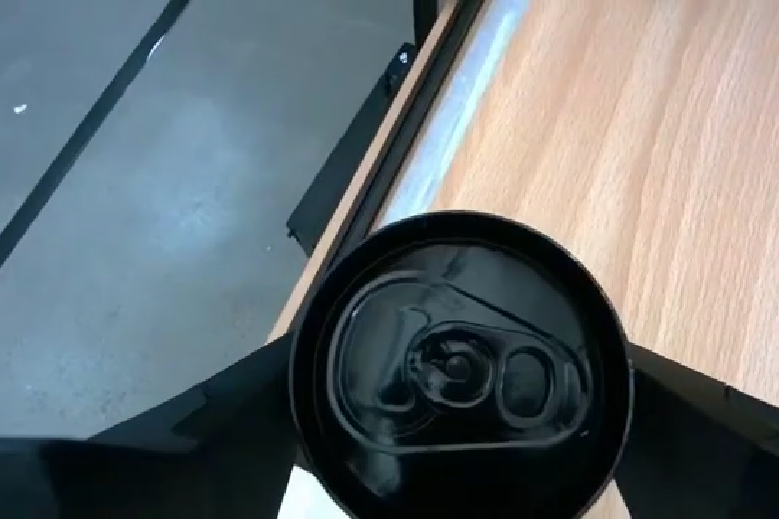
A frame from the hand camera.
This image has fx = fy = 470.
Is the dark-topped can @ (459,366) inside 0.6 in of the manipulator's finger tips?
[A] No [B] Yes
A
